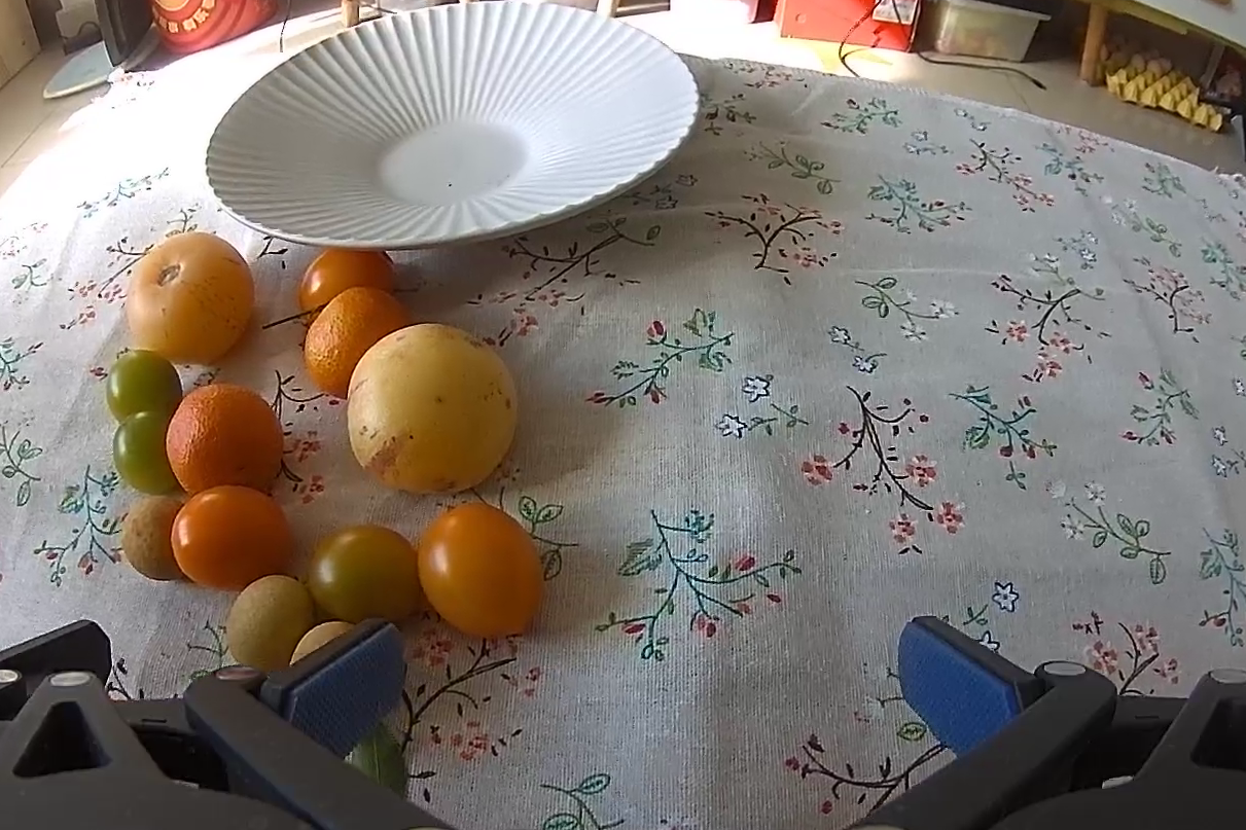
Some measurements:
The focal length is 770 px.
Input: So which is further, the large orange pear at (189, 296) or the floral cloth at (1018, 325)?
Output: The floral cloth
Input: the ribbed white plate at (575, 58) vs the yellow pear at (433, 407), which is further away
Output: The ribbed white plate
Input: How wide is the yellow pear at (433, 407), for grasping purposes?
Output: 1.9 in
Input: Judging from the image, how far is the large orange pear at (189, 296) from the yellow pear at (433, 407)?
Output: 4.3 in
